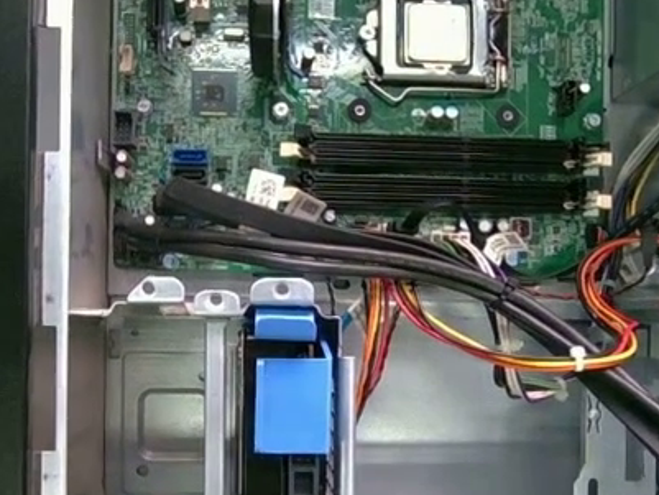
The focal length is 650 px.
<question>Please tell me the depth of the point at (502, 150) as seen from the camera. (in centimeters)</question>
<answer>Estimated at 33.1 centimeters.</answer>
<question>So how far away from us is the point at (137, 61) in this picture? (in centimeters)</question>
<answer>The point at (137, 61) sits about 31.9 centimeters away.</answer>
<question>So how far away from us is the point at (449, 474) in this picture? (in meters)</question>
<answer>Around 0.331 meters.</answer>
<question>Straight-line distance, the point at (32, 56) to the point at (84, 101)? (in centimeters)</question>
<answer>Somewhere around 11.7 centimeters.</answer>
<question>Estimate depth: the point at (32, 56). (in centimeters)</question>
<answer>Roughly 16.1 centimeters from the viewpoint.</answer>
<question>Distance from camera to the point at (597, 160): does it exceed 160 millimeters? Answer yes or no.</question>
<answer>yes</answer>
